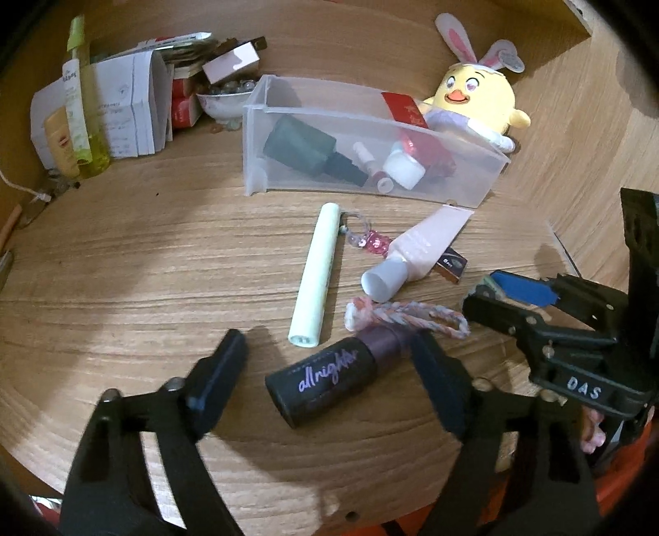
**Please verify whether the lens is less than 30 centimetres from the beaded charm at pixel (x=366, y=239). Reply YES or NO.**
YES

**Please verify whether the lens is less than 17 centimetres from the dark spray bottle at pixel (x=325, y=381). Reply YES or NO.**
YES

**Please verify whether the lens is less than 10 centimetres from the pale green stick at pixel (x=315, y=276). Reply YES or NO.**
NO

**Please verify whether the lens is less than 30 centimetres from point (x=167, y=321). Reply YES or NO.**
YES

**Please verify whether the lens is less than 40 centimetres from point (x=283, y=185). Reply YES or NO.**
YES

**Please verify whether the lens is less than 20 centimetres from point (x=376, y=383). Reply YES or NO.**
YES

